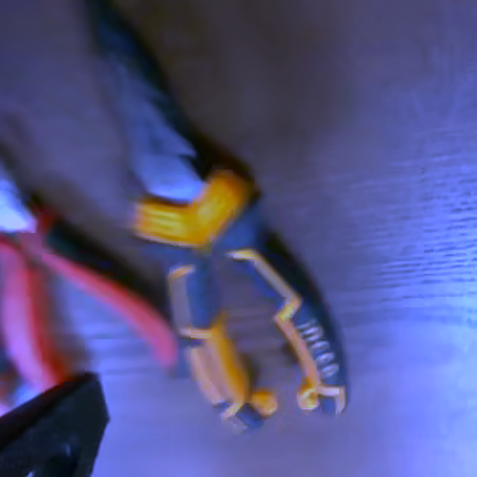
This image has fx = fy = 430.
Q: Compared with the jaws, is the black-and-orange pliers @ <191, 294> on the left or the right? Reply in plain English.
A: Left, no doubt.
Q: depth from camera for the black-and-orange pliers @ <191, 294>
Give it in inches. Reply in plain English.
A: 5.7 inches from the camera.
